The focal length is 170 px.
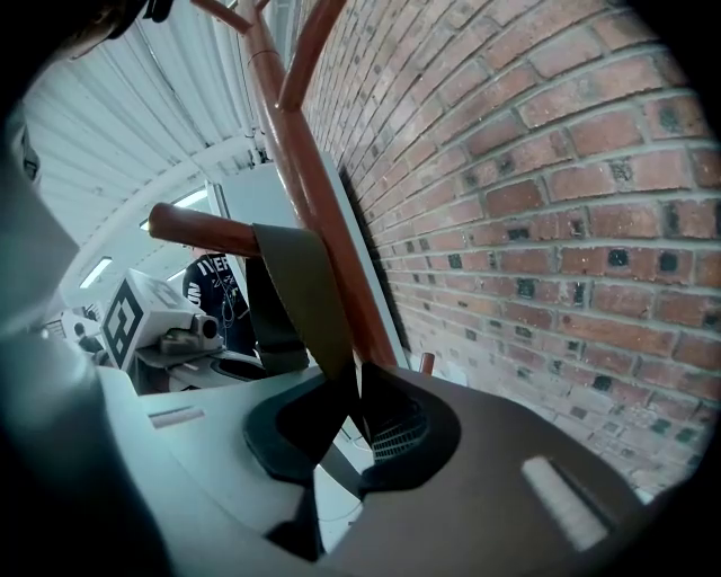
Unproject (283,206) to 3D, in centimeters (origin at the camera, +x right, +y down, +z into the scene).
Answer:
(-30.6, -30.1, 60.0)

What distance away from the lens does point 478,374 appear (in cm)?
47.0

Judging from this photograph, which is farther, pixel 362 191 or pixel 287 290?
pixel 362 191

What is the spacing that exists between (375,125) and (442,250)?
0.440 m

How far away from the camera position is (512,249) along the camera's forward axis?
260 mm

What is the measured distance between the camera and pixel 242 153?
168.3 centimetres

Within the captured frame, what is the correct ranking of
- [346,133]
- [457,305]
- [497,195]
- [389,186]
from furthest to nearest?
[346,133] > [389,186] > [457,305] > [497,195]

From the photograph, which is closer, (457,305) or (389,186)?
(457,305)

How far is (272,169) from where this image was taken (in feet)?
1.859

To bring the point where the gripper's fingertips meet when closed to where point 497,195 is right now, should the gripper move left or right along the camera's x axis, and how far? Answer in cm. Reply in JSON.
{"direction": "right", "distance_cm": 25.7}

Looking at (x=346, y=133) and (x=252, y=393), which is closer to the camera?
(x=252, y=393)

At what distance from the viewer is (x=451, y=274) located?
0.443 metres

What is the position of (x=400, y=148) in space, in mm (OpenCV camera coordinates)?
(108, -372, 389)

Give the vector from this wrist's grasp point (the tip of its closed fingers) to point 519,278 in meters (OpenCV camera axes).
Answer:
(0.320, -0.062, 0.157)

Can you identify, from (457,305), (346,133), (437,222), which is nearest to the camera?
(437,222)

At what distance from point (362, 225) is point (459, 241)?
55.7 centimetres

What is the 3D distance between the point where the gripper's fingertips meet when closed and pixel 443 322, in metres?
0.552

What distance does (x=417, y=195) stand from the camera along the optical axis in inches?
16.86

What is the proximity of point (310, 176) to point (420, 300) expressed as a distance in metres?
0.616

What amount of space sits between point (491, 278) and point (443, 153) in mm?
297

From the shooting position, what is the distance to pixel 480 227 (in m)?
0.305

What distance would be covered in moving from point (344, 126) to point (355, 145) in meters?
0.117

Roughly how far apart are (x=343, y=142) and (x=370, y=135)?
0.237 m

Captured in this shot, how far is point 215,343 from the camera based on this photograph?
13.3cm

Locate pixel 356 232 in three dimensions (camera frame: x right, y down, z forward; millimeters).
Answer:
(-21, -222, 727)

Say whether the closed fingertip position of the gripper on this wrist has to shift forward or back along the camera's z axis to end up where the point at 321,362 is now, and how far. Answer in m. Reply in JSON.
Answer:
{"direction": "back", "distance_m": 0.020}

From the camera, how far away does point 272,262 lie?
3.29 inches
